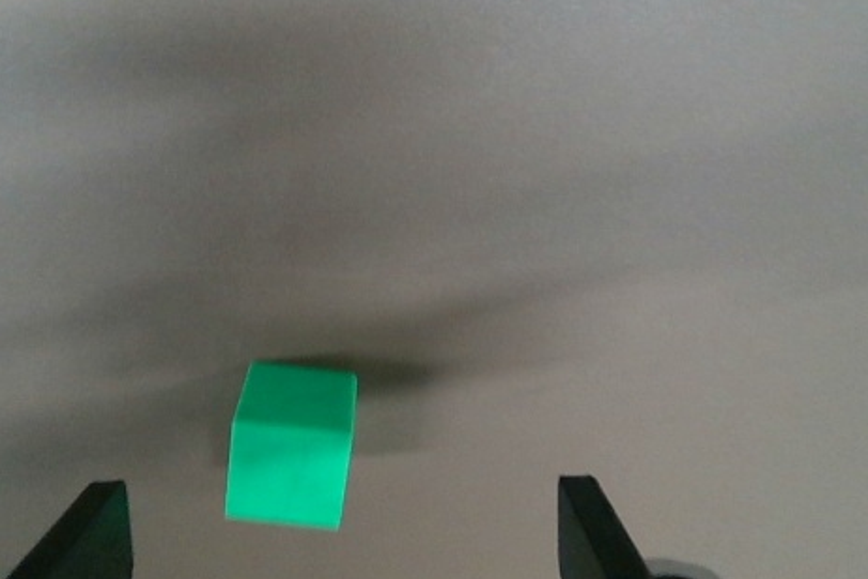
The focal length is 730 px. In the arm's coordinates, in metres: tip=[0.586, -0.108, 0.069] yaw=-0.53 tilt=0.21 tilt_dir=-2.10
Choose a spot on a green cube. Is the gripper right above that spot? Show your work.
Green cube: at (295, 420)
Going straight down, the gripper lands at: (358, 323)
Offset right in the picture: about -0.019 m
Offset up in the picture: about -0.019 m
Picture right, in the arm's axes = (cos(yaw), sin(yaw)) = (cos(-0.53), sin(-0.53)) = (0.863, -0.506)
Picture up, in the arm's axes = (-sin(yaw), cos(yaw)) = (0.506, 0.863)
Move = offset right * picture right + offset up * picture up = -0.019 * (0.863, -0.506) + (-0.019) * (0.506, 0.863) = (-0.026, -0.007) m
New position = tip + move = (0.586, -0.108) + (-0.026, -0.007) = (0.560, -0.115) m
Length of the move = sqrt((-0.026)^2 + (-0.007)^2) = 0.027 m
Lined up (within 0.02 m)? 0.027 >= 0.02, so no
